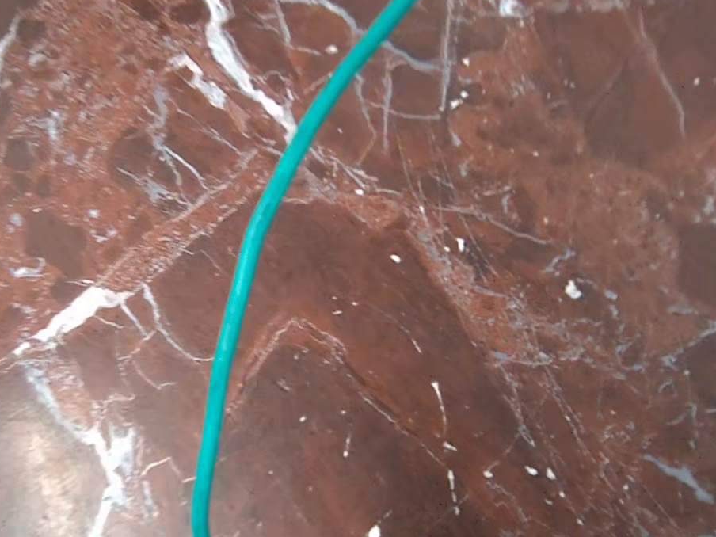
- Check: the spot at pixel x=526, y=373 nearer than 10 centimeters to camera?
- Nope.
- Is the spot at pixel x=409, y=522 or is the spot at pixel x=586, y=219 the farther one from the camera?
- The spot at pixel x=586, y=219.
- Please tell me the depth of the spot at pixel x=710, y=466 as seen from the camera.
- 22.6 centimeters.
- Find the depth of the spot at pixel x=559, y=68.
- 26.6 centimeters.
